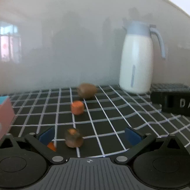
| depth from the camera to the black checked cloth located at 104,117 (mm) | 251 |
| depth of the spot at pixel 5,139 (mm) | 65 |
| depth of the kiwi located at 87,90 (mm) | 316 |
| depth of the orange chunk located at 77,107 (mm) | 250 |
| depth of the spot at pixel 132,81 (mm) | 363 |
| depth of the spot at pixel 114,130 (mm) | 210 |
